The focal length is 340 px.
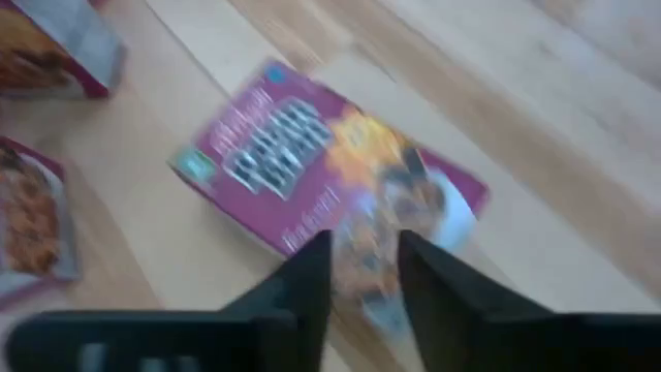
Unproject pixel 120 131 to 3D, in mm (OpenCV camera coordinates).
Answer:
(-130, -34, 203)

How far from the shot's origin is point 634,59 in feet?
0.715

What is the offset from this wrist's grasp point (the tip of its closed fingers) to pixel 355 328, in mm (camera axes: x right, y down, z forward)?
(1, 47, 47)

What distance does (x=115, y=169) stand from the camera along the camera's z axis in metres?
0.192

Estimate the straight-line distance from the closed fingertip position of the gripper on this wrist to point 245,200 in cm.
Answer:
5.1

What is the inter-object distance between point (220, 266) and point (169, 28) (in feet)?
0.590

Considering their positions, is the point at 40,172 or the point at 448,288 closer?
the point at 448,288

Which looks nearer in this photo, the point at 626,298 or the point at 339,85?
the point at 626,298

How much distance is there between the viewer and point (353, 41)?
0.230 meters

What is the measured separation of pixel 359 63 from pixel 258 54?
6.9 cm

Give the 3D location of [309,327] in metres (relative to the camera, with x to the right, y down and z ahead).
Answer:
(-0.004, 0.026, 0.062)

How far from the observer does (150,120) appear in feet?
0.677

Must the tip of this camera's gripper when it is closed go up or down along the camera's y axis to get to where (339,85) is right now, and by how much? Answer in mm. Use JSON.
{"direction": "up", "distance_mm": 84}

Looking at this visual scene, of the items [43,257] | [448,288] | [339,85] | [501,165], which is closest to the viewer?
[448,288]

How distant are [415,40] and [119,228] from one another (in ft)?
0.713

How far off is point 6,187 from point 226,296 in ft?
0.354

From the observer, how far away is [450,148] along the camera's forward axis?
7.64 inches

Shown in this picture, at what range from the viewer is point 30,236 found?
0.494ft

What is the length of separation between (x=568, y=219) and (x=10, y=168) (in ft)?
0.904

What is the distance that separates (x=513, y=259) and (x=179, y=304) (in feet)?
0.548

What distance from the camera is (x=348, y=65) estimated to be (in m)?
0.221

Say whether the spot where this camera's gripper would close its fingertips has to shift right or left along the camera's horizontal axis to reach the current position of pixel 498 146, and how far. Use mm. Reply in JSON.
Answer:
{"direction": "right", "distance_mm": 86}

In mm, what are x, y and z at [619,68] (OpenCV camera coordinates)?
(186, -77, 215)

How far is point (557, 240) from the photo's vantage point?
0.171 meters

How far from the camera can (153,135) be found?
20.2 centimetres

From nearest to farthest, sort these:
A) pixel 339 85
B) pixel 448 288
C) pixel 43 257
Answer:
pixel 448 288 → pixel 43 257 → pixel 339 85
